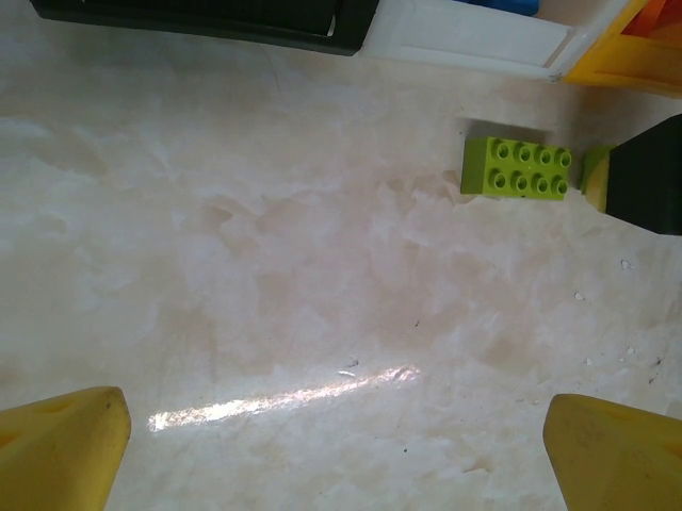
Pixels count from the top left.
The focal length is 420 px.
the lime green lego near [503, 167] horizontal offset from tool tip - right: 93 mm
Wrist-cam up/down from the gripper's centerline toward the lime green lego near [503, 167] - up
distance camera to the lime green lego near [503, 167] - 233 mm
